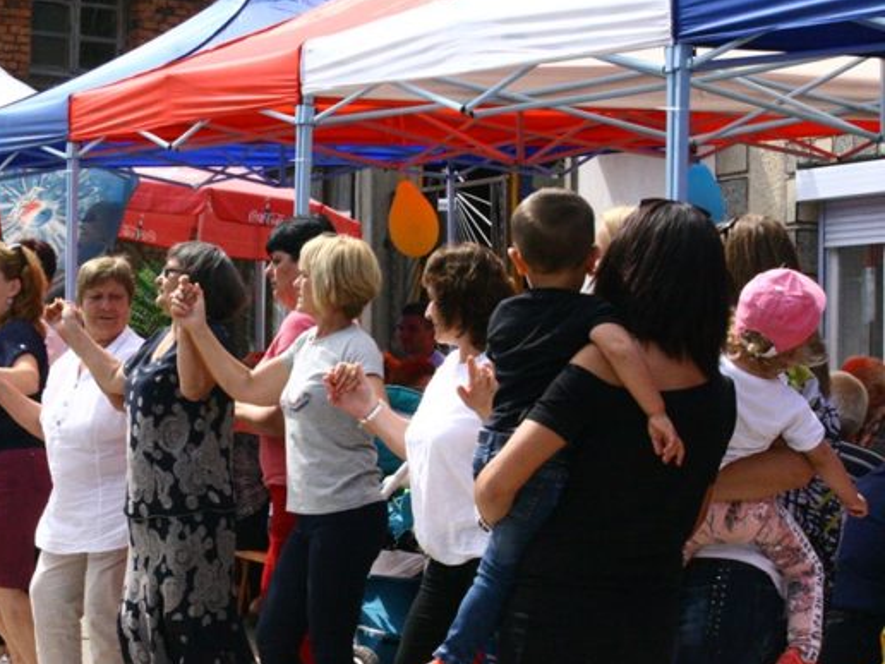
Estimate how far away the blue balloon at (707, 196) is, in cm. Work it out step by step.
Endpoints: (690, 164), (719, 224)
True span ≈ 33.2 cm
Span in pixels = √((719 − 690)² + (224 − 164)²) = 67 px
Focal length ≈ 2900 px
Distance from the camera = focal length × true span ÷ span in pixels = 2900 × 33.2 ÷ 67 = 1437.0 cm
